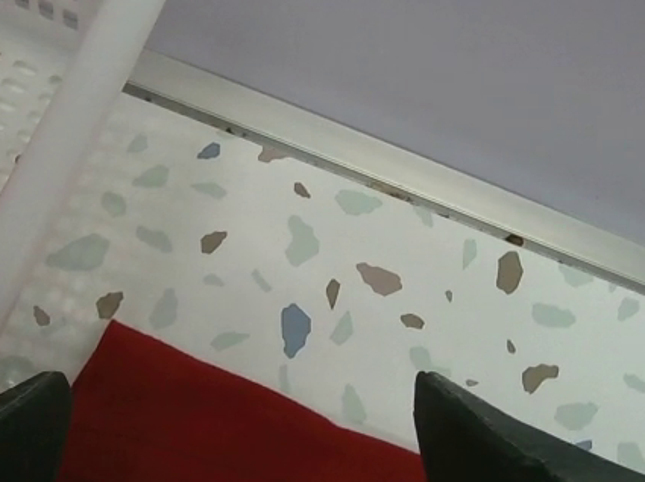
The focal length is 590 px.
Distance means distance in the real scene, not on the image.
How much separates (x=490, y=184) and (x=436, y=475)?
188mm

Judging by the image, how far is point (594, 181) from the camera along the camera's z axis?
277 millimetres

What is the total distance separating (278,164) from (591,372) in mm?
165

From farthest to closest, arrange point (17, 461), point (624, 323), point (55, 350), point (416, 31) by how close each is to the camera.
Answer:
point (624, 323) → point (416, 31) → point (55, 350) → point (17, 461)

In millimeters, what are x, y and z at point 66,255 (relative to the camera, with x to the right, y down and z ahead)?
(-101, 5, 225)

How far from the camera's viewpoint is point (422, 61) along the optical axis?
24.4 cm

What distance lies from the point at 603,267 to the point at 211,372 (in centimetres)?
19.1

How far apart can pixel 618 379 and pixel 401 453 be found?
109mm

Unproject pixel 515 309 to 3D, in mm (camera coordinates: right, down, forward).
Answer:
(84, 31, 266)

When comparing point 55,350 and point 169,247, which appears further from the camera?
point 169,247

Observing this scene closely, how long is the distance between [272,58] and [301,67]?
13 mm

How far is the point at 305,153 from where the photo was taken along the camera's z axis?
0.890ft

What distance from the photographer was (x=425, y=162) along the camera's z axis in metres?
0.287

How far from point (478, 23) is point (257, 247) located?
4.62 inches

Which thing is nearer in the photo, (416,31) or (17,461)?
(17,461)

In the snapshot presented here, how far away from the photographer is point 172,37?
26.5 cm

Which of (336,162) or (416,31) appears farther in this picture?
(336,162)

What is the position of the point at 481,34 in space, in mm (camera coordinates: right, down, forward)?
(57, -74, 225)

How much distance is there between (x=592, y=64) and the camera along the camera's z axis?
0.224 meters

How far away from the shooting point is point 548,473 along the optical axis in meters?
0.086

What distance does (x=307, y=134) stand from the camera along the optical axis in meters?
0.277

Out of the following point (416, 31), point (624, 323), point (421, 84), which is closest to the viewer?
point (416, 31)

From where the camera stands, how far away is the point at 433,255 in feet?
0.870
